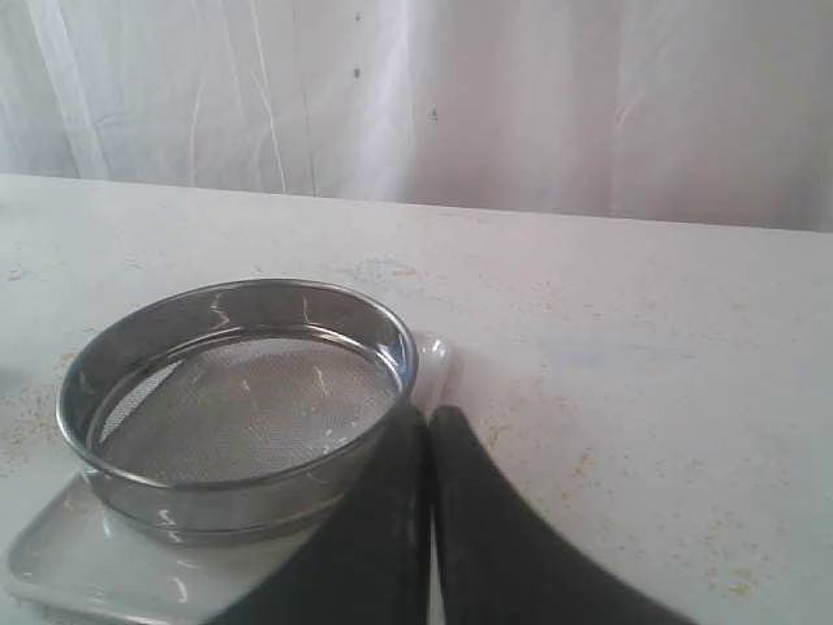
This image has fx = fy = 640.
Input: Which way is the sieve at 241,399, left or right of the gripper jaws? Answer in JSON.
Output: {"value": "left"}
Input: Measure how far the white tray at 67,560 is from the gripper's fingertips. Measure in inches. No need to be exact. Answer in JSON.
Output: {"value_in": 12}
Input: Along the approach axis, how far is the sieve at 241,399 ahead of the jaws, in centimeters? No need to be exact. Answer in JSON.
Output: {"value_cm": 28}
